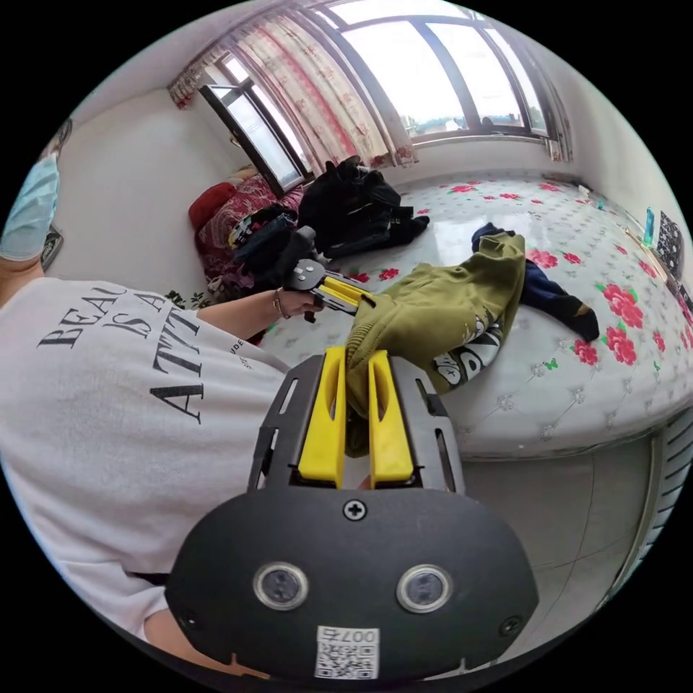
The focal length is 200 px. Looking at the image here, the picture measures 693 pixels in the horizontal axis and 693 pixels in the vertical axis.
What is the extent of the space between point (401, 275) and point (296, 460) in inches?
29.89

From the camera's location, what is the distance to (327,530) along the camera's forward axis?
0.039m

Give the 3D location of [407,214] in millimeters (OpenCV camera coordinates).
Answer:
(248, -595, 726)

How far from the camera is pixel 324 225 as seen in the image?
2.600 feet

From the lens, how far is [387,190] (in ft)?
2.226

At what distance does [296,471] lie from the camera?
61mm

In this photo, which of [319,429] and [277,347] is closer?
[319,429]

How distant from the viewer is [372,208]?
0.706m

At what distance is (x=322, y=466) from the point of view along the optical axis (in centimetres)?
6.1

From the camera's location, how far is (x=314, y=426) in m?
0.074

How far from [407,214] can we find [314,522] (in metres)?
0.970

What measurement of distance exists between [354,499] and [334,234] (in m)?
0.972

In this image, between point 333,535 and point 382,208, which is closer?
point 333,535

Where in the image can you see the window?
(426,72)

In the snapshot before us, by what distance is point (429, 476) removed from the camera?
0.056 metres

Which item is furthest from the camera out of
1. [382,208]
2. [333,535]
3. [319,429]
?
[382,208]

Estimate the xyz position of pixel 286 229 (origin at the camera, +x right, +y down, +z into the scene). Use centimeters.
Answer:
(-29.2, -57.8, 82.0)
